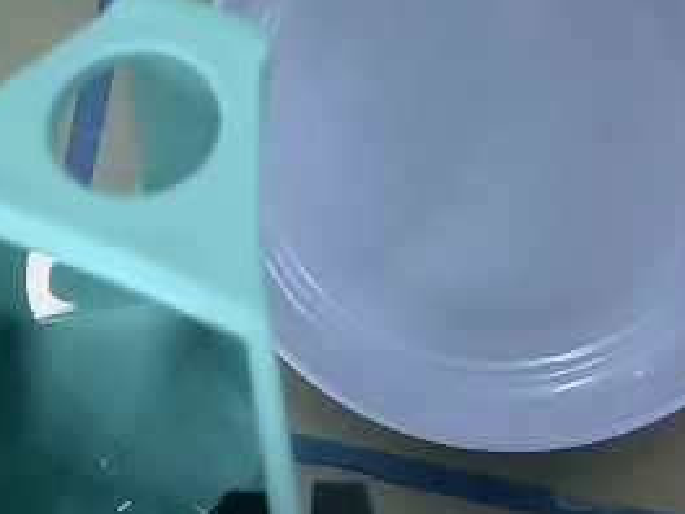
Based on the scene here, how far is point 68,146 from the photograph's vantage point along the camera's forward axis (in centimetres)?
39.1

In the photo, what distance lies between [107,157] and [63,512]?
0.625ft

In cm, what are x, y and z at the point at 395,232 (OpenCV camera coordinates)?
(1.7, -0.8, 39.9)

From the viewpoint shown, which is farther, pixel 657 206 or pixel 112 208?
pixel 657 206

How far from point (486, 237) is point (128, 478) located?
7.93 inches

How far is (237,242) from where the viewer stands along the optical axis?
0.585 ft

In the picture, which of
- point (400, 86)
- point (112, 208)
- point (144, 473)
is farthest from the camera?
point (400, 86)

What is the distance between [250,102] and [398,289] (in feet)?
0.629

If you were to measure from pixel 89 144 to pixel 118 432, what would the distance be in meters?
0.186

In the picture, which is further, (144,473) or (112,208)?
(144,473)

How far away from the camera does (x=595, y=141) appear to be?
398 mm

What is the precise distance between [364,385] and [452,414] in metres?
0.030

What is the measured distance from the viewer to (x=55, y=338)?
0.223m

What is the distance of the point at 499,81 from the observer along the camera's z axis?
0.392m

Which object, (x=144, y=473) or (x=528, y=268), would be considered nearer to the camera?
(x=144, y=473)

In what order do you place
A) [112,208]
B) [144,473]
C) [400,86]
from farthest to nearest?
[400,86] > [144,473] > [112,208]

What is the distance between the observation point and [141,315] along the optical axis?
0.219m

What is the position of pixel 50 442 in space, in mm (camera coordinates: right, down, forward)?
(-54, 35, 224)

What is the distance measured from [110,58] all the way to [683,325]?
22.6cm

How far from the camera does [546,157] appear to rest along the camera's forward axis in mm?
398

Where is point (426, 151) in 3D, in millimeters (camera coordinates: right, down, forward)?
(27, -34, 395)

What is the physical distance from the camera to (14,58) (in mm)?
385

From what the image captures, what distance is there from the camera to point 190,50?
0.790 feet
